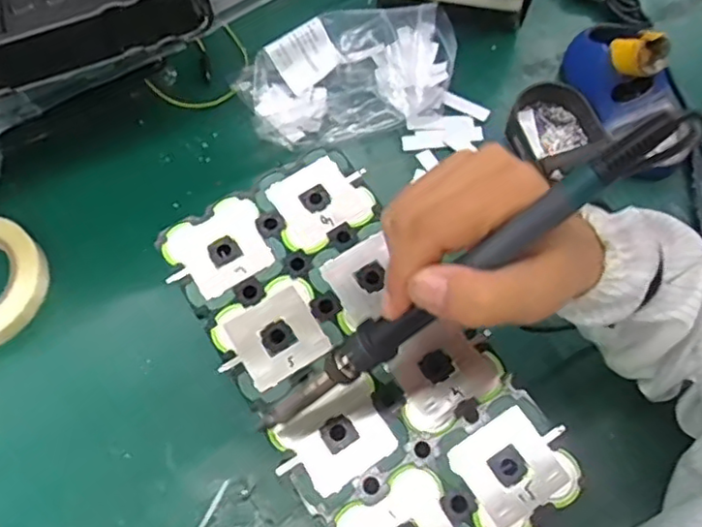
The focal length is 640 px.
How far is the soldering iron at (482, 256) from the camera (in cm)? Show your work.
Edge pixels: (263, 419), (695, 111)
Real span parallel to the image plane ≈ 23.1 cm
Apparent span = sqrt((695 - 263)^2 + (419 - 111)^2) = 531 px
Distance from the camera = focal length * real span / apparent span = 640 * 23.1 / 531 = 27.8 cm
